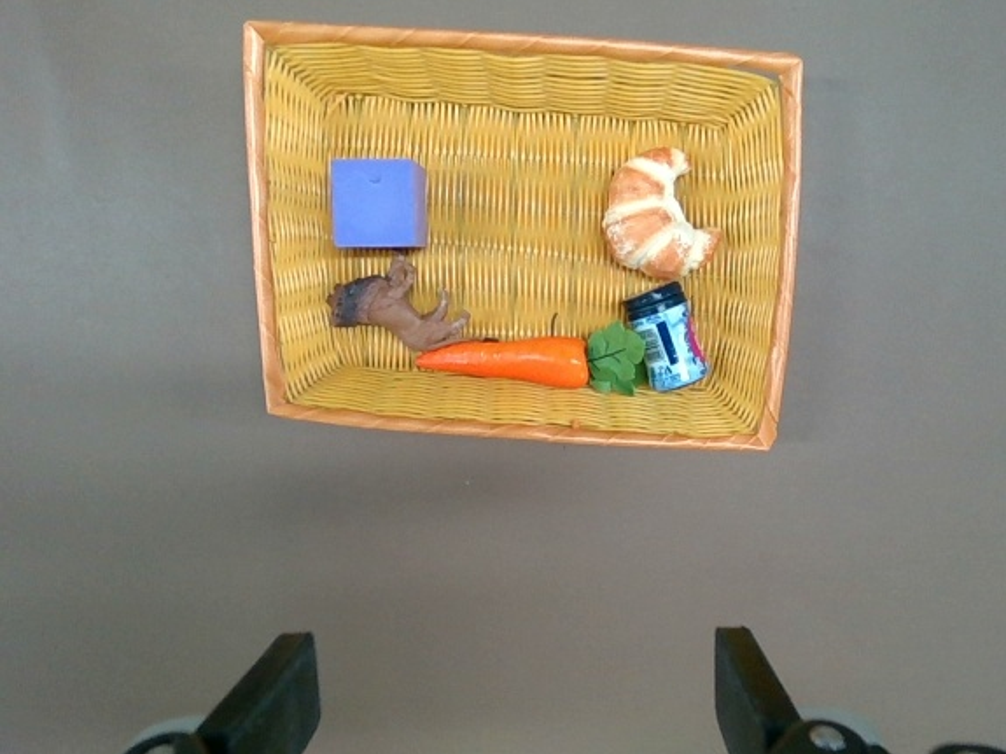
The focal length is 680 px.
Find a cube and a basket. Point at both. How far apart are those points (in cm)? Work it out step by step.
Cube: pixel (378, 196), depth ≈ 49.2 cm
Basket: pixel (518, 123), depth ≈ 53.7 cm
Offset in the image plane ≈ 12.2 cm
Depth offset = 53.7 - 49.2 = 4.5 cm
Distance = sqrt(offset in the image plane^2 + depth offset^2) = sqrt(12.2^2 + 4.5^2) = 13.0 cm
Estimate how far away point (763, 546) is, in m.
0.598
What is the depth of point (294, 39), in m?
0.468
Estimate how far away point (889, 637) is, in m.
0.612
